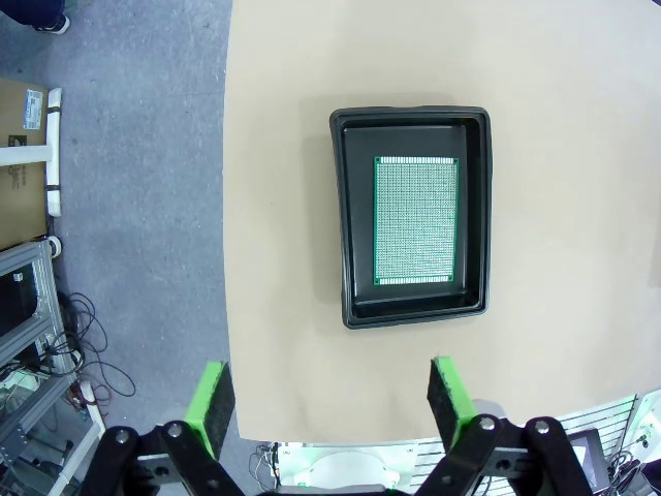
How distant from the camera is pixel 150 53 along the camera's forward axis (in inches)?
41.27

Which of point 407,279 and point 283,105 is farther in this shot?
point 407,279

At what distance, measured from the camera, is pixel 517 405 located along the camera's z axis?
15.88 inches

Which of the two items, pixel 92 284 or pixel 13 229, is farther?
pixel 92 284

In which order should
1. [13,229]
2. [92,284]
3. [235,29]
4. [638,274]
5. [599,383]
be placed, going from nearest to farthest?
[235,29] → [638,274] → [599,383] → [13,229] → [92,284]

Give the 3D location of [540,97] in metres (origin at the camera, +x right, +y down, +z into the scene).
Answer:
(0.212, -0.156, 0.312)

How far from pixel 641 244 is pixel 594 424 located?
497mm

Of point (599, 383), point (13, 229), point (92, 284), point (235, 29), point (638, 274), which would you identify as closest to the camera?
point (235, 29)

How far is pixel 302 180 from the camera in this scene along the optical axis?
32.5 centimetres

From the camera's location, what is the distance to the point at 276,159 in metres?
0.32

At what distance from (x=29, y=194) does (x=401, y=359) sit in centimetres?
138.0

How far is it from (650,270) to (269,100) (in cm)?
51.5

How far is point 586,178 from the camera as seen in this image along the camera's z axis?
334 mm

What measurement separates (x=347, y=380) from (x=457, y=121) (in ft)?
0.92

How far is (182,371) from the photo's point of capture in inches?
53.34

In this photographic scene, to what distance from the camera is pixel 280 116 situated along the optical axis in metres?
0.31

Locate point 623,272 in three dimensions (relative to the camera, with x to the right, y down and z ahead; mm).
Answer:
(369, 25, 366)

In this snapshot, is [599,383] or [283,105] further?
[599,383]

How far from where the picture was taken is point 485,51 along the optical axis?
299 mm

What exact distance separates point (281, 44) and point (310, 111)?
2.67 inches

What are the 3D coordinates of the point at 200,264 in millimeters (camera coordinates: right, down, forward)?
(-456, 41, 1244)

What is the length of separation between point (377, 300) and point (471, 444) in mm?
266

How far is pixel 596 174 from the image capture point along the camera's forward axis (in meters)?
0.33
